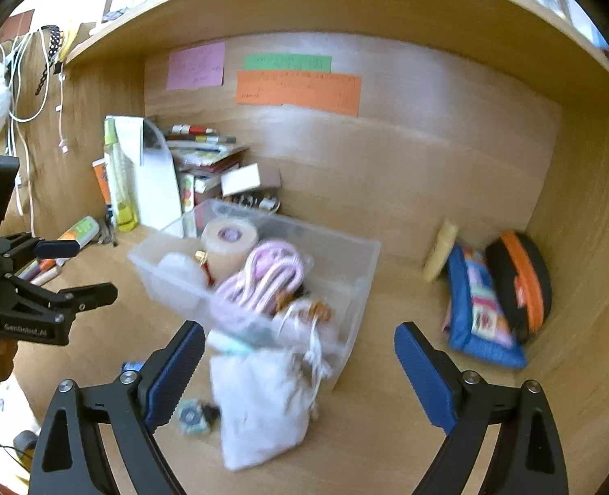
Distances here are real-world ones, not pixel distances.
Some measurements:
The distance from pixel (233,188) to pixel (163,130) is 0.27 m.
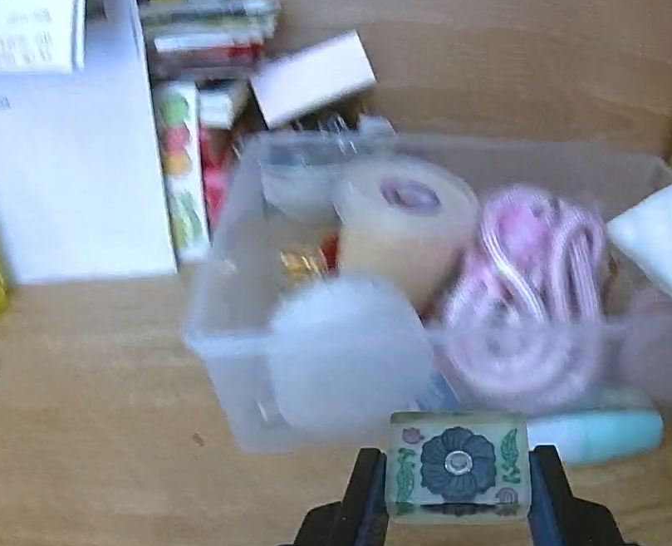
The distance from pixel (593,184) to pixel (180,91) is 0.25 m.
